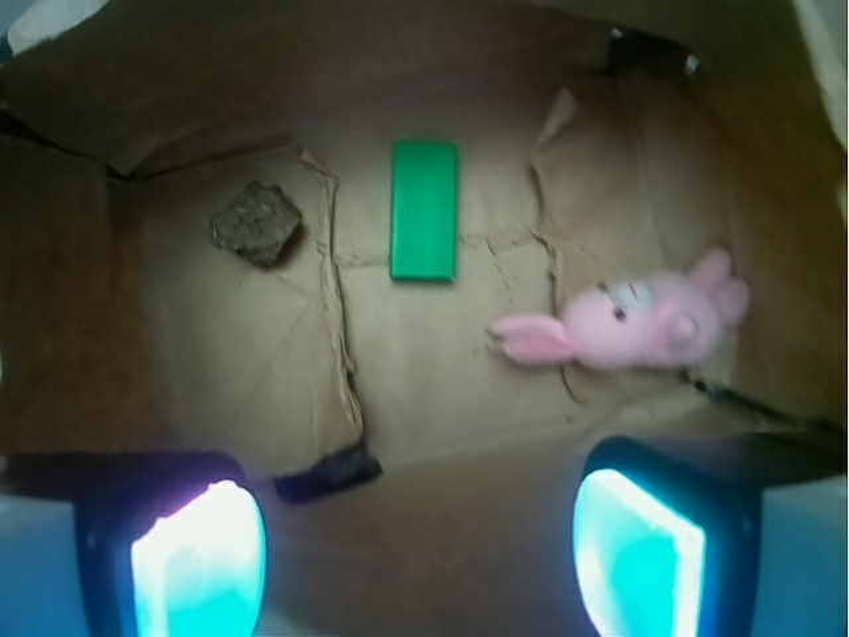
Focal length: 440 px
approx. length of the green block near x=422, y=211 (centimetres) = 6.5
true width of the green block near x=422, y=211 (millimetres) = 30
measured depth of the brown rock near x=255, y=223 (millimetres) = 195
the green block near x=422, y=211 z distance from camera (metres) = 0.199
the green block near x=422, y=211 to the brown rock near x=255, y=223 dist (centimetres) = 7.5
